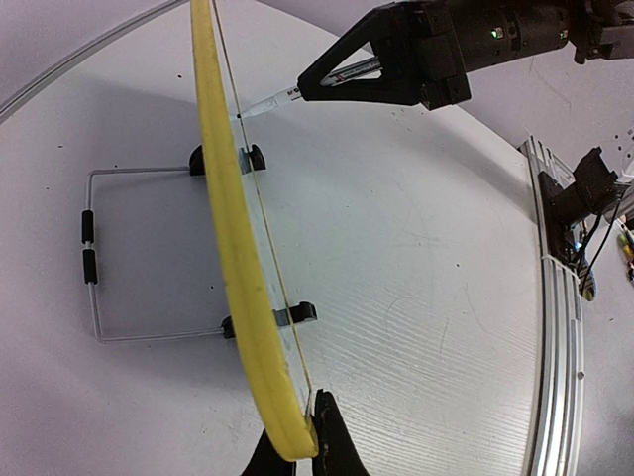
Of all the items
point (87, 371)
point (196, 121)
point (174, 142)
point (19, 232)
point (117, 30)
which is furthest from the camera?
point (117, 30)

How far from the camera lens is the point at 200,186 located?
303 millimetres

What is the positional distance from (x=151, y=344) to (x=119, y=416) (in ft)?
0.20

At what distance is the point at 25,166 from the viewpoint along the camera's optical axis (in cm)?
24.9

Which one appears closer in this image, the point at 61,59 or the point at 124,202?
the point at 124,202

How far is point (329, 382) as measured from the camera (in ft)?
0.83

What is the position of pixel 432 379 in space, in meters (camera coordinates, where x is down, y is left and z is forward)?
(0.137, -0.115, 0.280)

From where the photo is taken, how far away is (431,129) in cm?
48.0

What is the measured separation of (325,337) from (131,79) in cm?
36.3

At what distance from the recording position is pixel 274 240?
0.30 metres

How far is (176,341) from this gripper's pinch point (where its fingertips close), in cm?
17.3

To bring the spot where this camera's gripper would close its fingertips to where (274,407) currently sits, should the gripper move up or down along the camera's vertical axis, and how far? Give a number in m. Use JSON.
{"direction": "up", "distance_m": 0.022}

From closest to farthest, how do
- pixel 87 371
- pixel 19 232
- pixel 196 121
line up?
pixel 87 371 → pixel 19 232 → pixel 196 121

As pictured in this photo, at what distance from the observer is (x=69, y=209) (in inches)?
9.77

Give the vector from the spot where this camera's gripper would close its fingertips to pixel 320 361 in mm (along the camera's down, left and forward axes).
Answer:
(53, -9, 166)

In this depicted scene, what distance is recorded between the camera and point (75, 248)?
0.24m

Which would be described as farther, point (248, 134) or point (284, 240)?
point (248, 134)

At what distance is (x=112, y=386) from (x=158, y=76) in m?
0.34

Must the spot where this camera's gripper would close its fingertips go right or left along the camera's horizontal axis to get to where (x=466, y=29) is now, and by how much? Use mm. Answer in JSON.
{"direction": "right", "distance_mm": 99}

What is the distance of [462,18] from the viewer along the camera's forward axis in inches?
6.62

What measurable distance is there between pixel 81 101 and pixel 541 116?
2.498 ft

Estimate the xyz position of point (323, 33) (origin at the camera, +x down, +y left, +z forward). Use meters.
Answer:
(-0.354, -0.027, 0.531)

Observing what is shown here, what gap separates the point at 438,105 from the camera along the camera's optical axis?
7.28 inches

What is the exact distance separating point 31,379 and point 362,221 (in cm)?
33.3

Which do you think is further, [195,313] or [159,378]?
[195,313]

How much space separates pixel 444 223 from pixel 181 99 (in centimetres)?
34.2

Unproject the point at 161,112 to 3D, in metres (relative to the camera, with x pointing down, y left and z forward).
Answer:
(-0.131, 0.161, 0.332)
